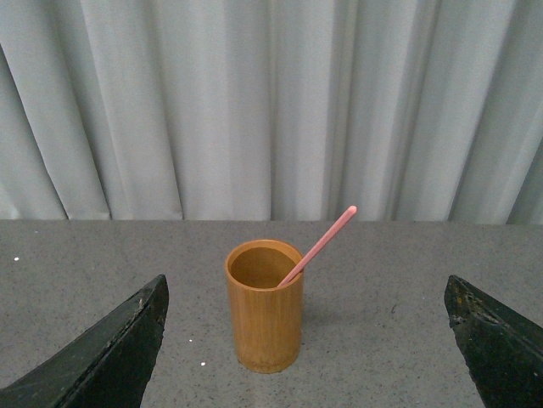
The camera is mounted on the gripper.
physical length of the holder (millimeters)	148
the holder width (real) (millimeters)	73
the chopstick range from camera (millimeters)	303
